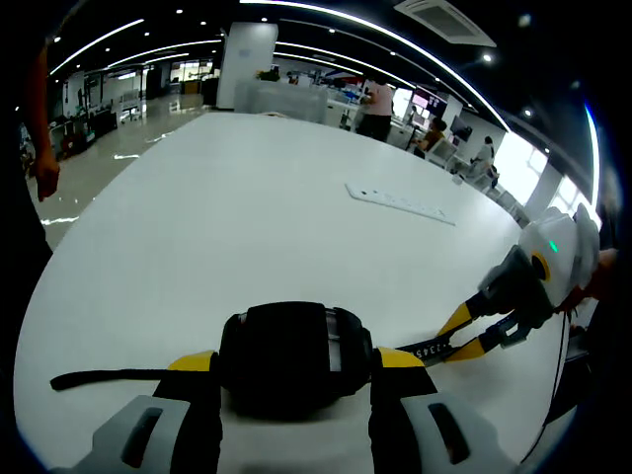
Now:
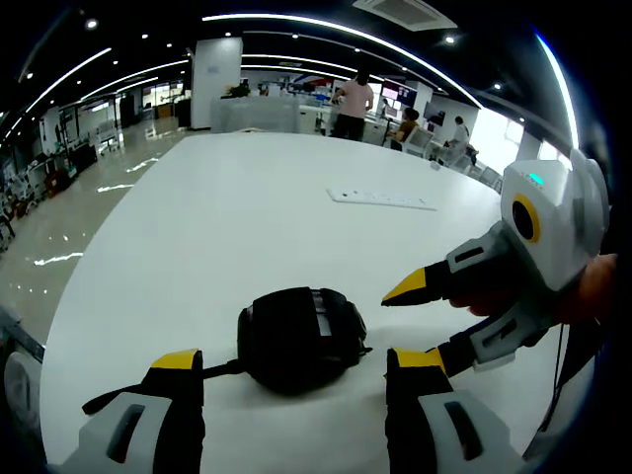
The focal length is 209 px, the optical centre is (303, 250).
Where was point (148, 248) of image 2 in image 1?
[146, 221]
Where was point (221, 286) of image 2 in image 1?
[216, 274]
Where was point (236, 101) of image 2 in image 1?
[264, 86]
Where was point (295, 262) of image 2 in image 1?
[301, 258]
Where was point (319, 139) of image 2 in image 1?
[343, 134]
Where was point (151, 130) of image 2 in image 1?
[175, 104]
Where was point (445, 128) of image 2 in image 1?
[470, 145]
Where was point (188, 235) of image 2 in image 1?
[190, 213]
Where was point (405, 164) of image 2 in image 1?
[427, 173]
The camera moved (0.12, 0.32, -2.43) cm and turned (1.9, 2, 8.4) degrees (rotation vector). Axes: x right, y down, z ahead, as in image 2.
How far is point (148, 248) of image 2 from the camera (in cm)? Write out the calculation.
Same point in image 1: (146, 221)
Lens distortion: too large to triangulate
Estimated depth ≈ 22.8 cm
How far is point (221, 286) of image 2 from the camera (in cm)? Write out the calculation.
Same point in image 1: (216, 274)
Lens distortion: small
With the camera's turn undone = (216, 274) rotated by (-1.9, -2, -8.4) degrees = (212, 295)
Disparity in x = 212 - 221 = -9 px, too small to triangulate
Estimated depth ≈ 20.8 cm
